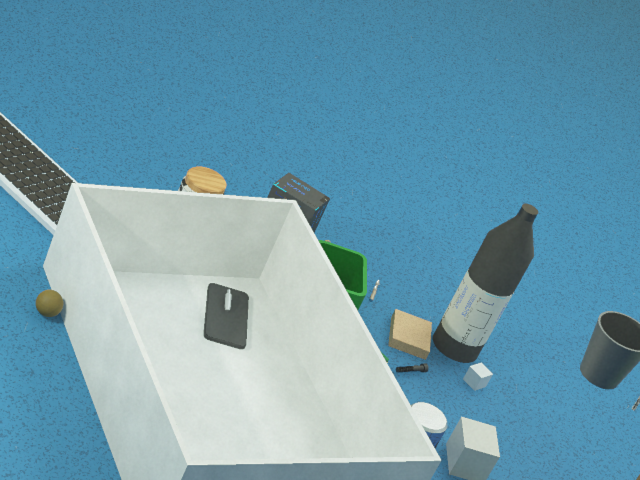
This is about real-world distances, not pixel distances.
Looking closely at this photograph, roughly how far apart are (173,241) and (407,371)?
0.453 meters

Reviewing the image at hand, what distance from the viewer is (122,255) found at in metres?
2.601

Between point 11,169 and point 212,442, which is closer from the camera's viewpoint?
point 212,442

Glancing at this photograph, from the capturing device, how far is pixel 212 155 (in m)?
3.023

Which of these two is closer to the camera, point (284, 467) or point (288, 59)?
point (284, 467)

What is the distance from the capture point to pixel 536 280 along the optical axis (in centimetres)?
309.7

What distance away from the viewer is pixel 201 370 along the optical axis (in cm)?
249.7

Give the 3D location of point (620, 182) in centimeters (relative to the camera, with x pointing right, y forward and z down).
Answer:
(67.6, 357.2, -12.9)

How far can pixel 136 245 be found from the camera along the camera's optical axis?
2.598m

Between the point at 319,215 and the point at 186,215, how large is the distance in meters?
0.280

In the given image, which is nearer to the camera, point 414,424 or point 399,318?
point 414,424

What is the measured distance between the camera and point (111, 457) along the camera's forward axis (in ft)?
7.455

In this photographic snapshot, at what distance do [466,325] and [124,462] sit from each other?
74.5cm

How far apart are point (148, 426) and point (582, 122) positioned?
1.869 m

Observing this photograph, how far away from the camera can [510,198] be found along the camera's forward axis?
130.81 inches

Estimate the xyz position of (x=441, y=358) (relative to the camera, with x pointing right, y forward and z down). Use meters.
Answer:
(0.212, 2.769, 0.207)

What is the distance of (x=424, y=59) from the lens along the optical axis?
370.5 cm
